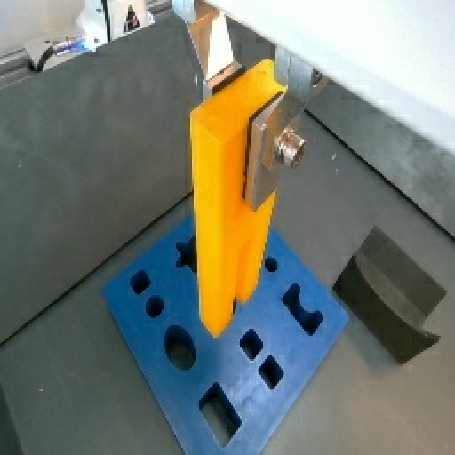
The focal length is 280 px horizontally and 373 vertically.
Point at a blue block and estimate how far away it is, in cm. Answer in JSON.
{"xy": [239, 386], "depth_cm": 31.2}
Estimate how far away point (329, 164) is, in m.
0.557
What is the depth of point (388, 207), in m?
0.517
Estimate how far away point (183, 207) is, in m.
0.480
